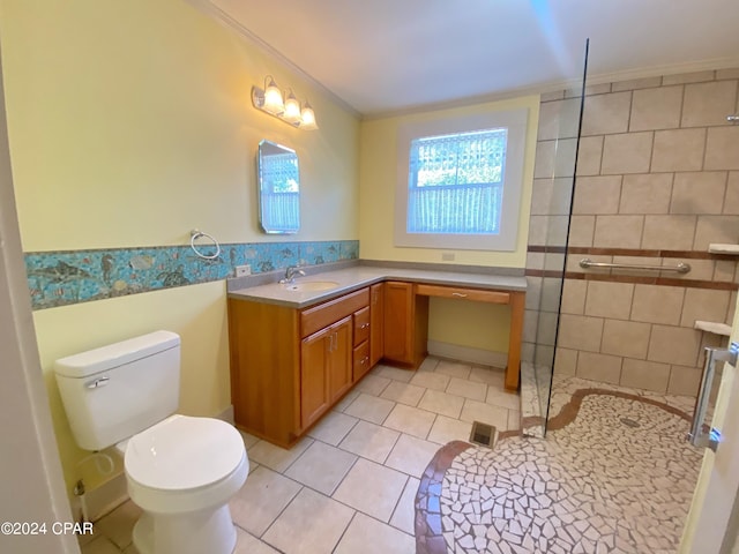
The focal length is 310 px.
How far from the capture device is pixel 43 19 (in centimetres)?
110

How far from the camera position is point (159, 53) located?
4.75 ft

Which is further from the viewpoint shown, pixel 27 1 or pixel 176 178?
pixel 176 178

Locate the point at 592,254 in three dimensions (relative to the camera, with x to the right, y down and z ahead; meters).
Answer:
(1.78, -0.18, 2.49)

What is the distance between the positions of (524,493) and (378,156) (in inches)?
112

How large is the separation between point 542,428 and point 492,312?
3.55ft

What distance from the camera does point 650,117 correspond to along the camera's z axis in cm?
223

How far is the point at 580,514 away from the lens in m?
1.39

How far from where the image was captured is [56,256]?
1.17 m

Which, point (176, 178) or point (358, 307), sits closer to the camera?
point (176, 178)

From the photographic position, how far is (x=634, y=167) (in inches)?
90.7

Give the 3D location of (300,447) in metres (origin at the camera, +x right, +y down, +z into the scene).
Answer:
(-0.40, 0.99, 1.81)

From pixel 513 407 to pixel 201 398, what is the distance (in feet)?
6.70

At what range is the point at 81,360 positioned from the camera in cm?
117

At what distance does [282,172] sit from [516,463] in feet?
7.51

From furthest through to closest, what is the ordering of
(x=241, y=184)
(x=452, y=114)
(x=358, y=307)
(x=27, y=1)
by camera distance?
(x=452, y=114), (x=358, y=307), (x=241, y=184), (x=27, y=1)

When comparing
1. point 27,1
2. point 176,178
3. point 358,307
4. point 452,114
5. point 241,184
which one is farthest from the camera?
point 452,114

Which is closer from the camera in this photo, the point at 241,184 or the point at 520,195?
the point at 241,184

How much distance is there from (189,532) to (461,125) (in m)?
3.11

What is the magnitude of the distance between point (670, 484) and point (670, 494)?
84 millimetres

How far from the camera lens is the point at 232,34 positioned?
1752mm

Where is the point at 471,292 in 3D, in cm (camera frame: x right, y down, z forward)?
(80, 12, 244)

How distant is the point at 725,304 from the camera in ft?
7.21
